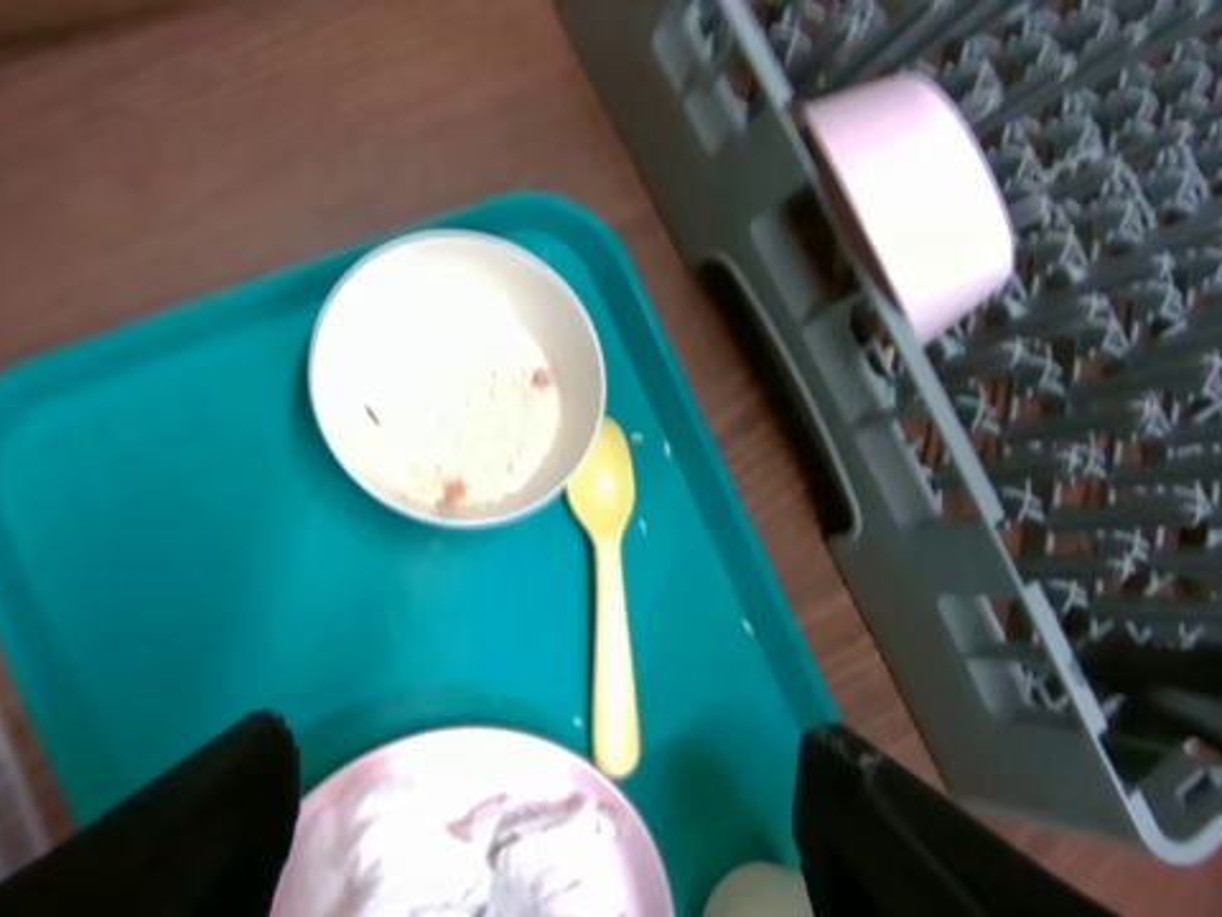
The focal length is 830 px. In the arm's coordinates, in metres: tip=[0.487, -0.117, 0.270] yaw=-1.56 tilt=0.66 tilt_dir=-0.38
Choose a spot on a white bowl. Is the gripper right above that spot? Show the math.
White bowl: pixel (431, 263)
Going straight down, the gripper lands at: (368, 627)
Error right in the picture ≈ 0.018 m
Error up in the picture ≈ 0.150 m
Picture right, in the arm's axes = (cos(yaw), sin(yaw)) = (cos(-1.56), sin(-1.56)) = (0.011, -1.000)
Picture up, in the arm's axes = (-sin(yaw), cos(yaw)) = (1.000, 0.011)
Move = error right · picture right + error up · picture up = 0.018 · (0.011, -1.000) + 0.150 · (1.000, 0.011) = (0.150, -0.016) m
New position = tip + move = (0.487, -0.117) + (0.150, -0.016) = (0.637, -0.133) m
Length of the move = √(0.150² + (-0.016)²) = 0.151 m
Lined up (within 0.02 m)? 0.151 ≥ 0.02, so no
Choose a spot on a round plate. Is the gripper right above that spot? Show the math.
Round plate: pixel (472, 765)
Going straight down, the gripper lands at: (368, 627)
Error right in the picture ≈ 0.043 m
Error up in the picture ≈ -0.056 m
Picture right, in the arm's axes = (cos(yaw), sin(yaw)) = (cos(-1.56), sin(-1.56)) = (0.011, -1.000)
Picture up, in the arm's axes = (-sin(yaw), cos(yaw)) = (1.000, 0.011)
Move = error right · picture right + error up · picture up = 0.043 · (0.011, -1.000) + (-0.056) · (1.000, 0.011) = (-0.056, -0.044) m
New position = tip + move = (0.487, -0.117) + (-0.056, -0.044) = (0.431, -0.161) m
Length of the move = √((-0.056)² + (-0.044)²) = 0.071 m
Lined up (within 0.02 m)? 0.071 ≥ 0.02, so no
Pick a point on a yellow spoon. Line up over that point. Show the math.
Yellow spoon: pixel (602, 485)
Going straight down, the gripper lands at: (368, 627)
Error right in the picture ≈ 0.102 m
Error up in the picture ≈ 0.064 m
Picture right, in the arm's axes = (cos(yaw), sin(yaw)) = (cos(-1.56), sin(-1.56)) = (0.011, -1.000)
Picture up, in the arm's axes = (-sin(yaw), cos(yaw)) = (1.000, 0.011)
Move = error right · picture right + error up · picture up = 0.102 · (0.011, -1.000) + 0.064 · (1.000, 0.011) = (0.065, -0.101) m
New position = tip + move = (0.487, -0.117) + (0.065, -0.101) = (0.552, -0.218) m
Length of the move = √(0.065² + (-0.101)²) = 0.120 m
Lined up to begin with (within 0.02 m)? 0.120 ≥ 0.02, so no
